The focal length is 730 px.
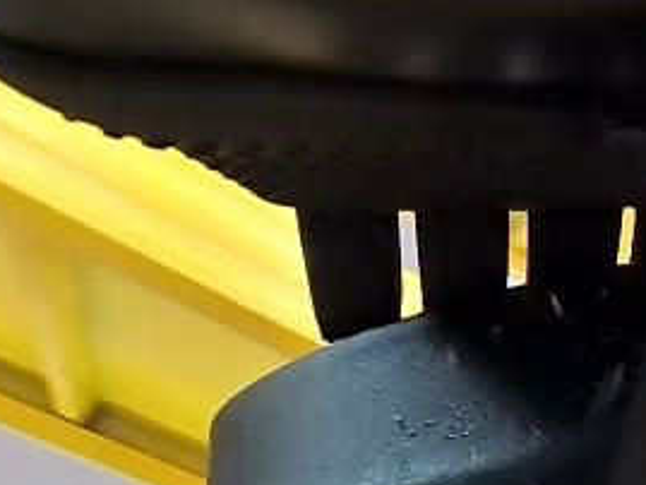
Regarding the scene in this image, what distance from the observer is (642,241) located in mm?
85

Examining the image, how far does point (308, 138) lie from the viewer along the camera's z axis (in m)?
0.067

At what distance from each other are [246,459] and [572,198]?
75mm

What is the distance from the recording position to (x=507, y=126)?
0.060m

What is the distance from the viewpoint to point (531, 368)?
101 millimetres

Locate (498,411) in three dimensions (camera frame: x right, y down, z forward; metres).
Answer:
(0.023, 0.024, 0.097)

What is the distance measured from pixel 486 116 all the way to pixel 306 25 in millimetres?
15

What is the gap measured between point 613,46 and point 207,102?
0.108 feet

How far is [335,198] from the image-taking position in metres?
0.087

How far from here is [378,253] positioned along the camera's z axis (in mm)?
127

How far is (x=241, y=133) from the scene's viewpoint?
6.9cm

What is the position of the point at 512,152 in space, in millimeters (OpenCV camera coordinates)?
(17, -8, 66)

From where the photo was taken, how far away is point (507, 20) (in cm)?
5.3

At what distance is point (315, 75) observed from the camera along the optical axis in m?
0.063

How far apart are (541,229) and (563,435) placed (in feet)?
0.101

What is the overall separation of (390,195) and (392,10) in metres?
0.031

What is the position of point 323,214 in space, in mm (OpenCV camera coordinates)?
(0, -4, 123)
